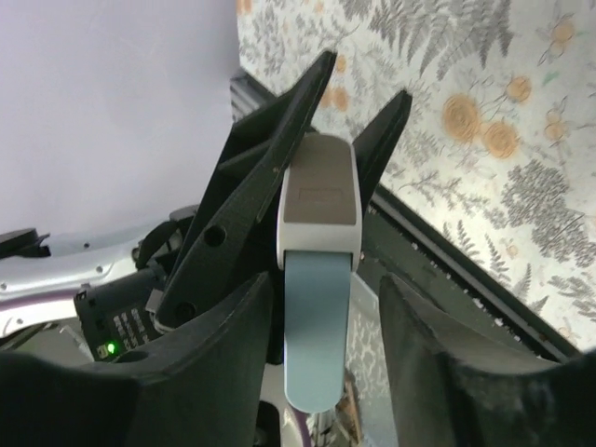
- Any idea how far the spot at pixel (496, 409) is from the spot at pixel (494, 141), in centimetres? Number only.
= 29.7
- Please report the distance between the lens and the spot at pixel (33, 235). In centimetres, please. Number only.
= 44.4
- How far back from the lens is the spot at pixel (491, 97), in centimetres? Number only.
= 29.3
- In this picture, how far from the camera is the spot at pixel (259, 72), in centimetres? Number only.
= 64.2
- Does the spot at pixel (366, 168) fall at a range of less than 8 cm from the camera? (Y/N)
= N
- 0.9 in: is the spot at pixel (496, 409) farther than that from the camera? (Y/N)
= Y
